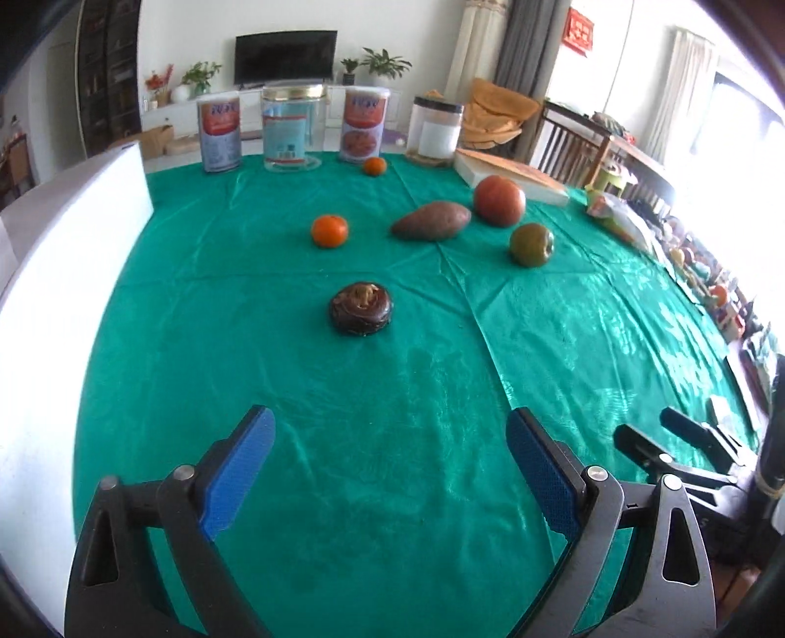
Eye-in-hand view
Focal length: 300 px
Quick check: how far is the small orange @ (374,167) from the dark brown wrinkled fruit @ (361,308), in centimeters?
27.2
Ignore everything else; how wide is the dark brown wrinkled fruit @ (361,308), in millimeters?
42
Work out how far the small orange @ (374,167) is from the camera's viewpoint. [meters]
0.375
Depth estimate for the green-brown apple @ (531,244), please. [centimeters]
27.2
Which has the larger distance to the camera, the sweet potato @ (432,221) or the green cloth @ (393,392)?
sweet potato
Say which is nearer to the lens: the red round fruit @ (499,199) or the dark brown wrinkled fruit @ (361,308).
dark brown wrinkled fruit
